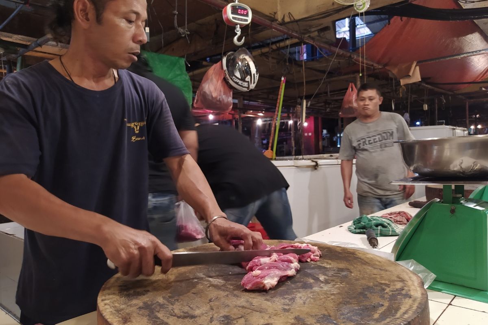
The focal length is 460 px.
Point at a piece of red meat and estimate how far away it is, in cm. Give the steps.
Position in the image: (269, 275)
Opposite edges: (241, 284), (299, 265)
Size in the image = √((299 − 241)² + (284 − 265)²) = 61 px
Physical size ≈ 11.9 cm
Depth = focal length × physical size ÷ size in the image = 460 × 11.9 ÷ 61 = 89.7 cm
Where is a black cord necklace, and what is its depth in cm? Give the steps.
Position in the image: (70, 75)
Opposite edges: (63, 68), (116, 79)
Size in the image = √((116 − 63)² + (79 − 68)²) = 54 px
Physical size ≈ 12.0 cm
Depth = focal length × physical size ÷ size in the image = 460 × 12.0 ÷ 54 = 102.2 cm
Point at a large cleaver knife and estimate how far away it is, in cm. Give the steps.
Position in the image: (219, 257)
Opposite edges: (107, 264), (309, 250)
Size in the image = √((309 − 107)² + (264 − 250)²) = 202 px
Physical size ≈ 42.8 cm
Depth = focal length × physical size ÷ size in the image = 460 × 42.8 ÷ 202 = 97.5 cm
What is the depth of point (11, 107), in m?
0.87
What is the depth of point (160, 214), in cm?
136.9
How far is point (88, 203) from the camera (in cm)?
96.6
